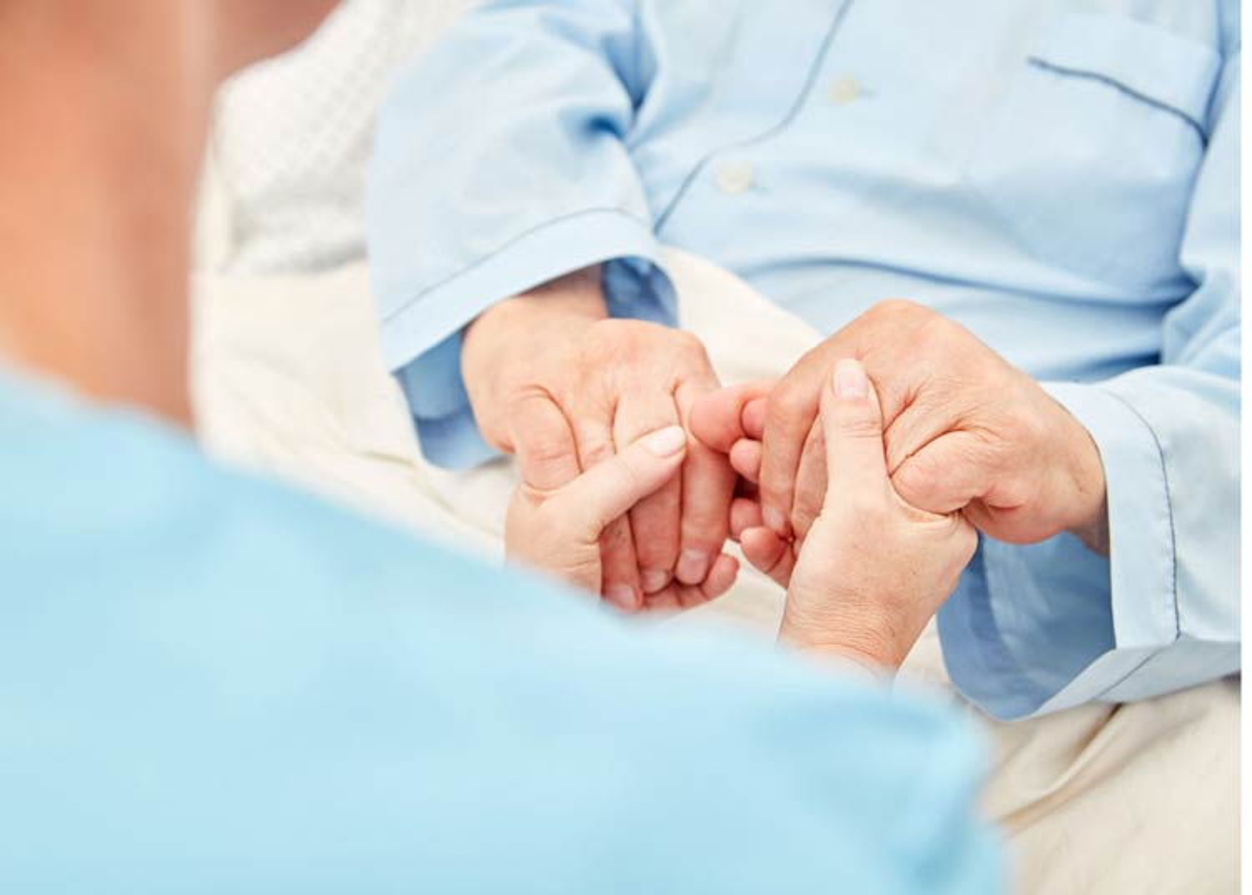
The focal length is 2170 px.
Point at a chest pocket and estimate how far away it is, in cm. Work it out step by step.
Pixel: (1100, 147)
Opposite edges: (1074, 271), (1127, 20)
Size in the image = sqrt((1127 - 1074)**2 + (271 - 20)**2) = 257 px
Real size ~ 11.4 cm
Distance from the camera = focal length * real size / size in the image = 2170 * 11.4 / 257 = 96.3 cm
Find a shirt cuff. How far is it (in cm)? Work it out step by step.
Pixel: (1072, 588)
Opposite edges: (999, 715), (1152, 434)
Size in the image = sqrt((1152 - 999)**2 + (715 - 434)**2) = 320 px
Real size ~ 13.1 cm
Distance from the camera = focal length * real size / size in the image = 2170 * 13.1 / 320 = 88.8 cm
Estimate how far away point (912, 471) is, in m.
0.815
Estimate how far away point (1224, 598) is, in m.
0.866
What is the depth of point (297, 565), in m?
0.505
